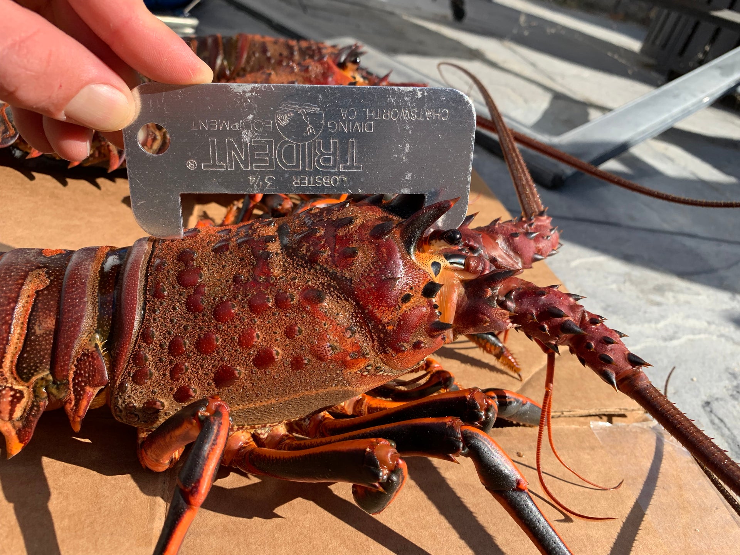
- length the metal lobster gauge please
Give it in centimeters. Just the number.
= 11.1
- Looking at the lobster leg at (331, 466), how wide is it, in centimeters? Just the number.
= 1.2
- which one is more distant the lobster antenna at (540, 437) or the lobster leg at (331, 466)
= lobster antenna
